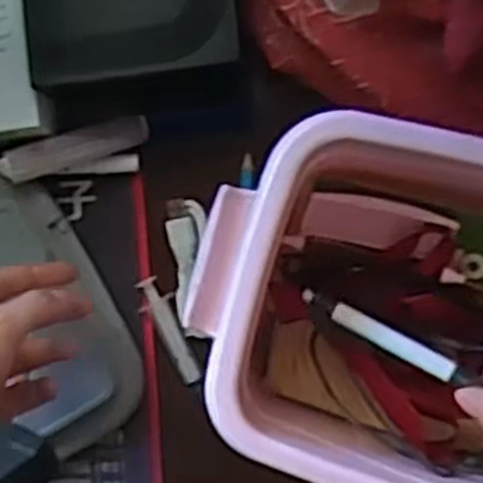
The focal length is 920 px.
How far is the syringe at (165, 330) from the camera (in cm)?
58.0
